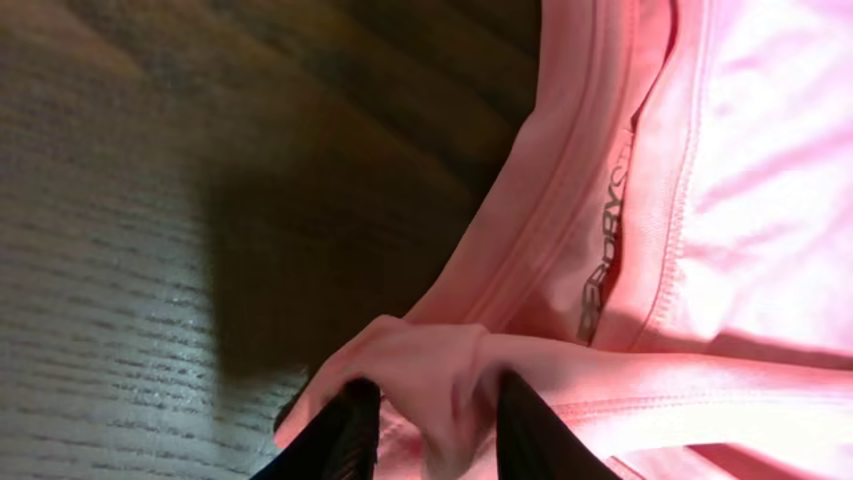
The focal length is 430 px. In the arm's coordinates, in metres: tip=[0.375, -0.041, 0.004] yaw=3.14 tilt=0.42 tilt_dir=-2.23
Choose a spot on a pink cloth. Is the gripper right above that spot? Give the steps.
Pink cloth: pixel (671, 192)
Where the gripper would land: (425, 394)
Error right in the picture ≈ 0.068 m
Error up in the picture ≈ 0.044 m
Picture right, in the arm's axes = (cos(yaw), sin(yaw)) = (cos(3.14), sin(3.14)) = (-1.000, 0.002)
Picture up, in the arm's axes = (-sin(yaw), cos(yaw)) = (-0.002, -1.000)
Move = error right × picture right + error up × picture up = 0.068 × (-1.000, 0.002) + 0.044 × (-0.002, -1.000) = (-0.068, -0.044) m
Goal = tip + move = (0.375, -0.041) + (-0.068, -0.044) = (0.307, -0.085) m
Distance to move = √((-0.068)² + (-0.044)²) = 0.081 m
Lined up (within 0.02 m)? 0.081 ≥ 0.02, so no
